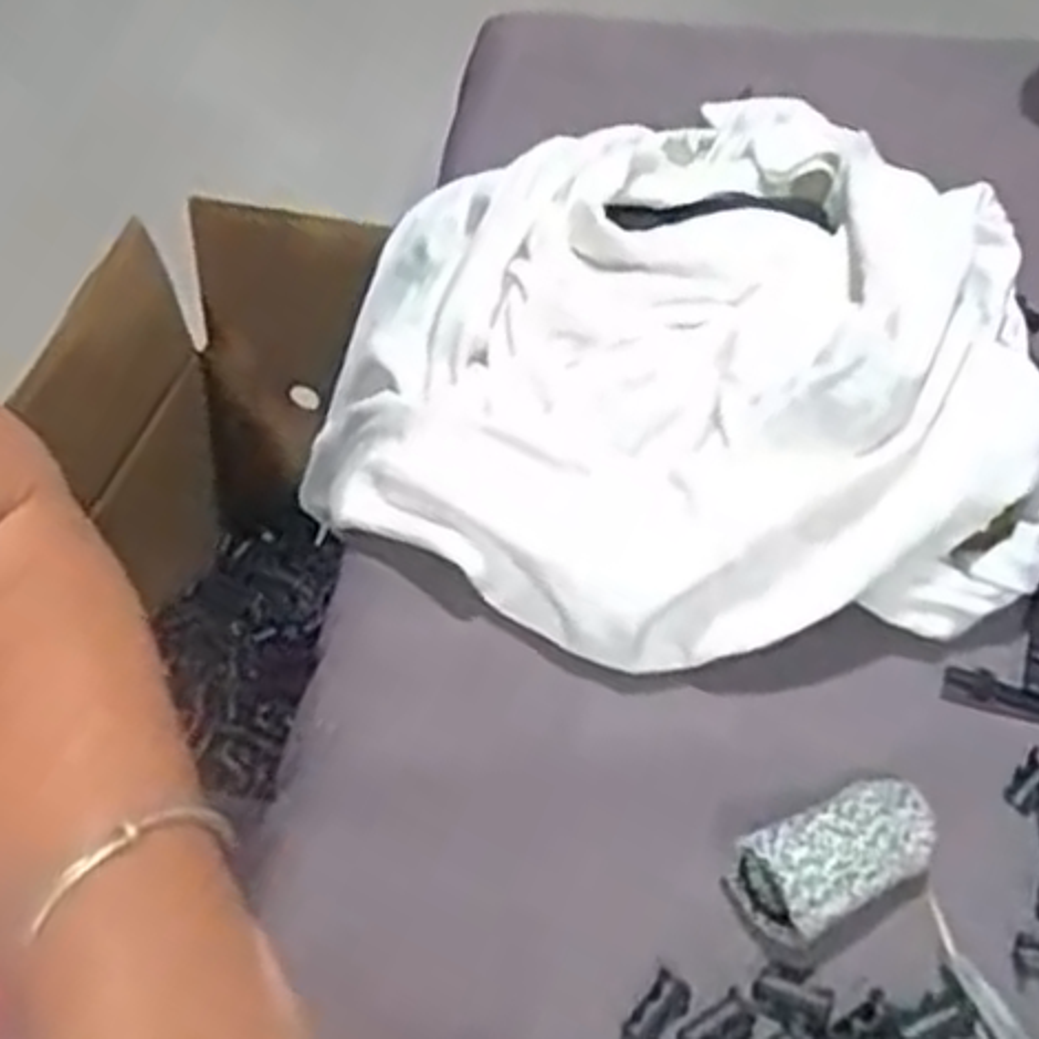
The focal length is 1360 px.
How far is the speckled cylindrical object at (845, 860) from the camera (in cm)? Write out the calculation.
Edges: (741, 905), (932, 810)
Real size ≈ 4.8 cm
Size in the image = √((932 − 741)² + (905 − 810)²) = 213 px
Distance from the camera = focal length × real size ÷ size in the image = 1360 × 4.8 ÷ 213 = 30.6 cm
